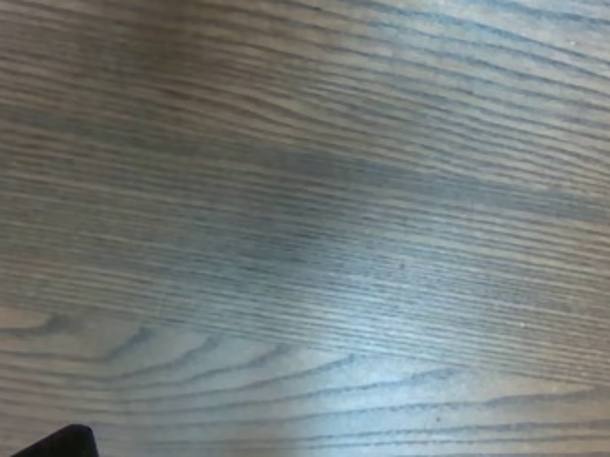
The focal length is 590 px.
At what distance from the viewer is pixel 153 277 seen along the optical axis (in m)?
0.263

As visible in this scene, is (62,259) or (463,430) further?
(463,430)

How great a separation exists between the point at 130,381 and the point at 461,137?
7.39 inches

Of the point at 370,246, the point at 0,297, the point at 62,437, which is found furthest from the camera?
the point at 0,297

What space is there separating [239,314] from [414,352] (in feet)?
0.267

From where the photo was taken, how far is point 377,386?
0.277m

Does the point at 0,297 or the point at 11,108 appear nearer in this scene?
the point at 11,108

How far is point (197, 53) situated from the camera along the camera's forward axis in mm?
225

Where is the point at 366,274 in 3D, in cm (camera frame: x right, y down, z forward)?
(2.7, 2.0, 25.5)

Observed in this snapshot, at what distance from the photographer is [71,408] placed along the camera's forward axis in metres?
0.293

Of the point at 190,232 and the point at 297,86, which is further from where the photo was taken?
the point at 190,232

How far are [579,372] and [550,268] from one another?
0.196 feet

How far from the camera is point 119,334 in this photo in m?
0.275

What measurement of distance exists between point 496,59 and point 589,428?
0.618ft

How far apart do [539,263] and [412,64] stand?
0.331 feet

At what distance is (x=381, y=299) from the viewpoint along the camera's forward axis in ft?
0.849

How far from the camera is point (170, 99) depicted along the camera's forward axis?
232 millimetres

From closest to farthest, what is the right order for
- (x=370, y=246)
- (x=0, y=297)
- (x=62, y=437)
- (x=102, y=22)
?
(x=62, y=437) → (x=102, y=22) → (x=370, y=246) → (x=0, y=297)

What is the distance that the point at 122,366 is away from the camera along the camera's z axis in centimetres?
28.2

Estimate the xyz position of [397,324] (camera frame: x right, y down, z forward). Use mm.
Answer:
(42, 44, 263)

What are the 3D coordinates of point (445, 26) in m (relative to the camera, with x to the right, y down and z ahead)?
(0.051, -0.073, 0.214)

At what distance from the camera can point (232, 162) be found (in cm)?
24.0

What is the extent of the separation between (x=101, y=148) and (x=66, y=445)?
172mm
